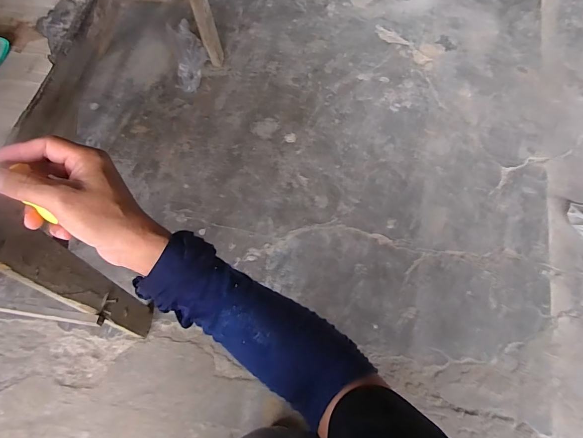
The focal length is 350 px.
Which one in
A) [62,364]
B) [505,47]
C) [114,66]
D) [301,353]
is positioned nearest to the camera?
[301,353]

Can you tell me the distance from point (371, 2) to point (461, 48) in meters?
0.32

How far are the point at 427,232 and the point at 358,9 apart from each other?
0.77 meters

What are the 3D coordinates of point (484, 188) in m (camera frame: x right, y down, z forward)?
(0.445, -0.075, 0.862)

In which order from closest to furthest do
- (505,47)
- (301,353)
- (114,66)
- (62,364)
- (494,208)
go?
(301,353)
(62,364)
(494,208)
(114,66)
(505,47)

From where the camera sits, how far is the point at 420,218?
0.82 meters

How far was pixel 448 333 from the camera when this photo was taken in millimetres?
724

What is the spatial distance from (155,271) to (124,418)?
1.658 ft

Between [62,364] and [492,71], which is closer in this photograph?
[62,364]

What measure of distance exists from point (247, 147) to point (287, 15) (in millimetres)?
516

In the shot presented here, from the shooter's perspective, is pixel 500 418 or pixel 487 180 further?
pixel 487 180

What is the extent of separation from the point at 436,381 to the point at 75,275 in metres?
0.65

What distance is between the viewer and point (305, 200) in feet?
2.69

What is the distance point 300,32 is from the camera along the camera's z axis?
1.04 metres

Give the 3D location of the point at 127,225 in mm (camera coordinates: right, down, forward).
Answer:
(-129, 5, 257)

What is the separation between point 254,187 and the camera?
0.82m

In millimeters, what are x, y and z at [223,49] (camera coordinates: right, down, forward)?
(-206, -509, 992)

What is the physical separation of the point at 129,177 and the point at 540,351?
0.92m

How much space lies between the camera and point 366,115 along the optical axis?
926 millimetres

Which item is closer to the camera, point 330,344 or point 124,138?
point 330,344

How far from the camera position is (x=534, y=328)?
2.423ft

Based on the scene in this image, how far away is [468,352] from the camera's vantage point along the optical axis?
715 millimetres

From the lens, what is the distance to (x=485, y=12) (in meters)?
1.12
